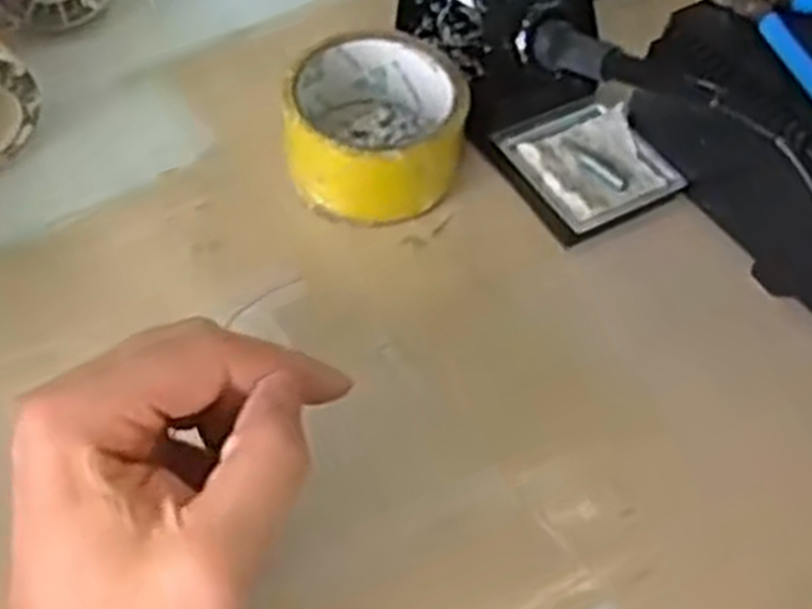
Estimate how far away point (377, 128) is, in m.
0.484
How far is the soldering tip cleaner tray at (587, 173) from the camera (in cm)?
51.4
